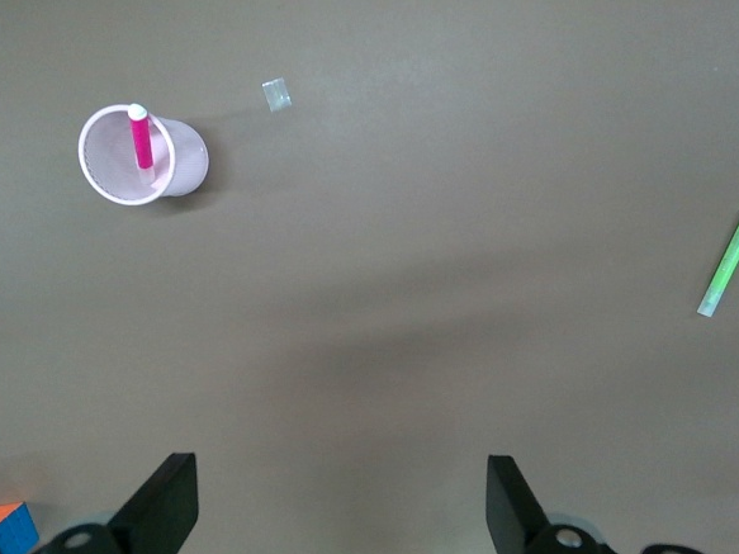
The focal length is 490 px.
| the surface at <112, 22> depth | 520 mm |
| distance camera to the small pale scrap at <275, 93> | 530 mm |
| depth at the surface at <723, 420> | 593 mm |
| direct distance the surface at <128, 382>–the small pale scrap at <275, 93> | 391 mm |
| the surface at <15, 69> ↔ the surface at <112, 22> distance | 120 mm |
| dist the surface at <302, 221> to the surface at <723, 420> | 566 mm |
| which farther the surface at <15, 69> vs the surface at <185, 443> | the surface at <185, 443> |
